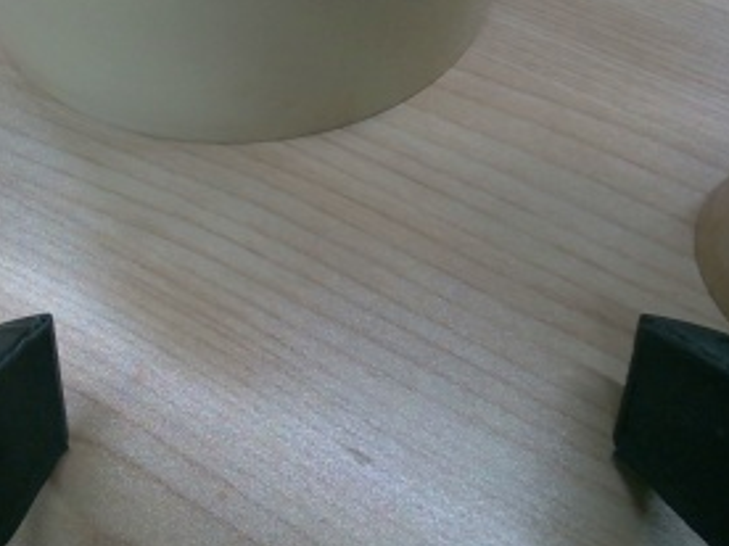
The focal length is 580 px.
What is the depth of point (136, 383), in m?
0.103
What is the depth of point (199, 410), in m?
0.101
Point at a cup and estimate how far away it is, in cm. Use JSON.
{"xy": [217, 61], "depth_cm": 10.8}
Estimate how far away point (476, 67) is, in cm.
13.6
